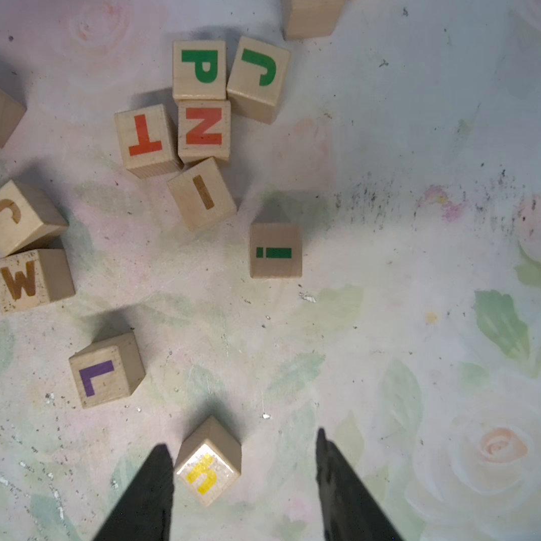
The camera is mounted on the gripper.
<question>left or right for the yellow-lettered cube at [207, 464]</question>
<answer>left</answer>
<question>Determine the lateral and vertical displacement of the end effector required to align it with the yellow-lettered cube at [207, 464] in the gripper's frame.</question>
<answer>left by 0.017 m, down by 0.101 m</answer>
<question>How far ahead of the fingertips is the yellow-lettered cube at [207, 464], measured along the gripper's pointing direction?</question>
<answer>0.066 m</answer>
